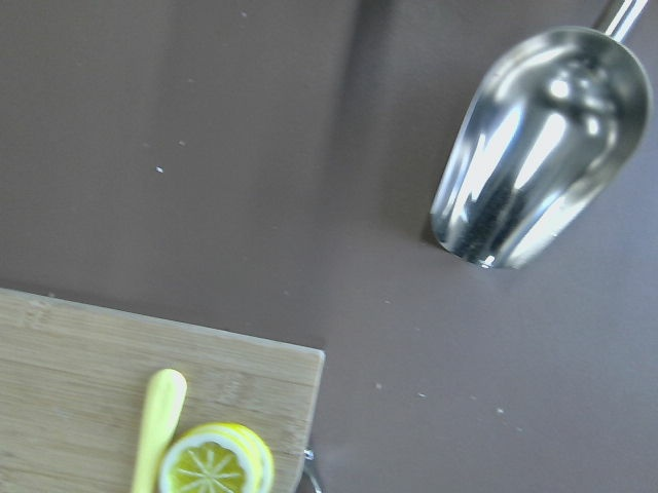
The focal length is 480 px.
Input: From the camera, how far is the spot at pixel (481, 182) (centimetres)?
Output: I'd say 29.5 cm.
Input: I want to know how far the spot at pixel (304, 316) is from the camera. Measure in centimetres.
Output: 31.5 cm, roughly.
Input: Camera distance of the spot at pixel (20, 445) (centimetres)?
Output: About 30.1 cm.
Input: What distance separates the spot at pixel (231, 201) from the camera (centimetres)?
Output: Approximately 31.8 cm.
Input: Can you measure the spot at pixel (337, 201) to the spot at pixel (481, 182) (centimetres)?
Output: approx 9.2 cm
